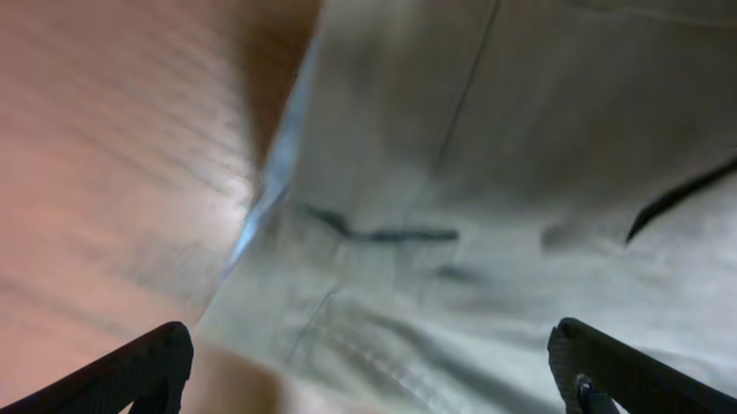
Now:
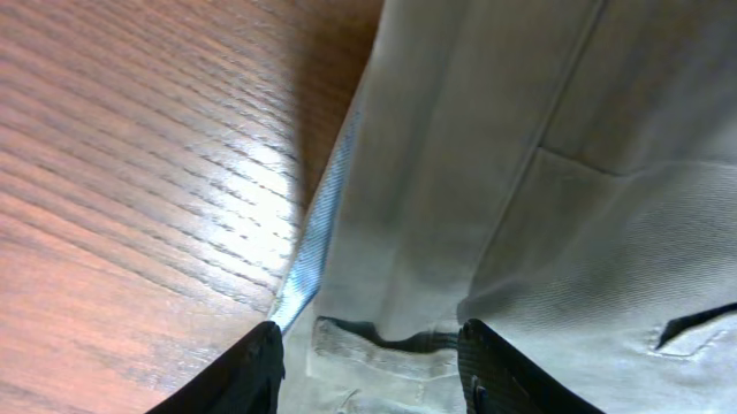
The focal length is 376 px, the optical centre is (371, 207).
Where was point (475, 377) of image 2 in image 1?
on the gripper
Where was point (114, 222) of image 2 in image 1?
[102, 105]
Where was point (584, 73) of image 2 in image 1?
out of view
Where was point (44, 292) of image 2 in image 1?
[34, 177]
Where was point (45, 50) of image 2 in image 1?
out of view
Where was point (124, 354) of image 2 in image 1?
[111, 246]
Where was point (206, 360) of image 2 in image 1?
[190, 255]
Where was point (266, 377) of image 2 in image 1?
on the gripper
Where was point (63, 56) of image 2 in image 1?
out of view
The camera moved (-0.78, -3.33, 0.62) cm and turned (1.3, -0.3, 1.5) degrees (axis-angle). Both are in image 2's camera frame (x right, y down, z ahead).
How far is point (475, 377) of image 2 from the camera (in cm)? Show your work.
In image 1: it moves with the camera, so can't triangulate
Depth by eye: about 8.3 cm
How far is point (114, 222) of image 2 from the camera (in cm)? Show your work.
In image 1: (102, 105)
Lens distortion: small
Without the rotation = (102, 105) rotated by (-1.3, 0.3, -1.5) degrees = (104, 121)
Shift in y = 121 - 222 = -101 px
Pixels from centre = 121 - 207 = -86 px
Depth = (focal length * move down - pixels from centre * move ahead) / shift = (376 * (-3.33) - (-86) * 0.62) / (-101) = (-1252.08 - (-53.32)) / (-101) = -1198.76 / (-101) = 11.9 cm
